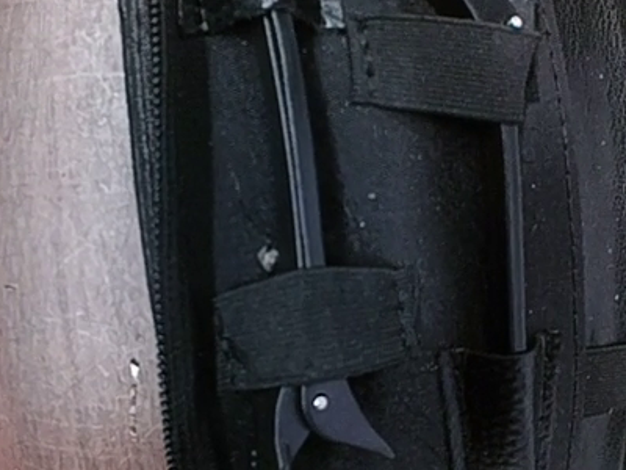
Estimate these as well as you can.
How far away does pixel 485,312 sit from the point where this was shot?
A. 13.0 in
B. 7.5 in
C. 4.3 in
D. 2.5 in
C. 4.3 in
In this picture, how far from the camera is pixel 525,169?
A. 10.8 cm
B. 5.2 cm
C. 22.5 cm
A. 10.8 cm
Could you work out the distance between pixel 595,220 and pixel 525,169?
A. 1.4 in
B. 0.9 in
B. 0.9 in
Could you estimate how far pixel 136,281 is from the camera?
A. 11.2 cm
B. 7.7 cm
A. 11.2 cm
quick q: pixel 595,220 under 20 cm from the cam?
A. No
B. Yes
B. Yes
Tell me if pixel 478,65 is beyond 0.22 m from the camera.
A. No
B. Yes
A. No
